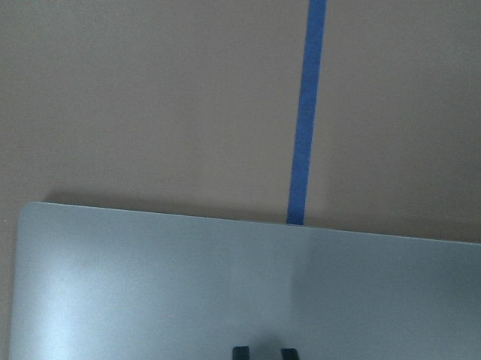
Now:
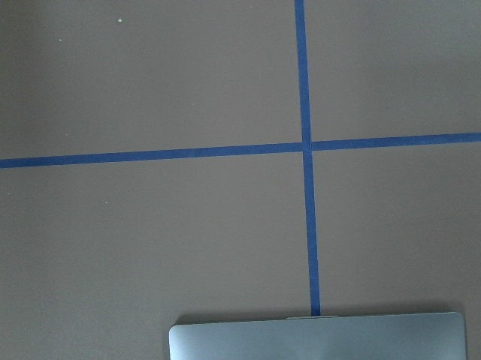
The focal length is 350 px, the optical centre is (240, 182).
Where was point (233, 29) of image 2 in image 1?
out of view
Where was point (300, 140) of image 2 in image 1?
out of view
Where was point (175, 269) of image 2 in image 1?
[50, 105]
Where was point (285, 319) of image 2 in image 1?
[230, 217]
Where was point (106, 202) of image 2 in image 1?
out of view
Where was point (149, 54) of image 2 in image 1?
out of view
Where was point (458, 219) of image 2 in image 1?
out of view
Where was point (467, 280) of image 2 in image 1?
out of view
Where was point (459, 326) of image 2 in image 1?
out of view
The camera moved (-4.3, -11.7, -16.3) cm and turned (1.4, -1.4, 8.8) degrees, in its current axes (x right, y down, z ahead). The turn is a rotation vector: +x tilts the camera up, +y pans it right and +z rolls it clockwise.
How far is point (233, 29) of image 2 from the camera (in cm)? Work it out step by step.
Match in image 1: out of view, so can't triangulate
Depth by eye ≈ 36.9 cm
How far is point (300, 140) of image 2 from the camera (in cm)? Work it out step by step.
Match in image 1: out of view, so can't triangulate
Depth by eye ≈ 36.7 cm
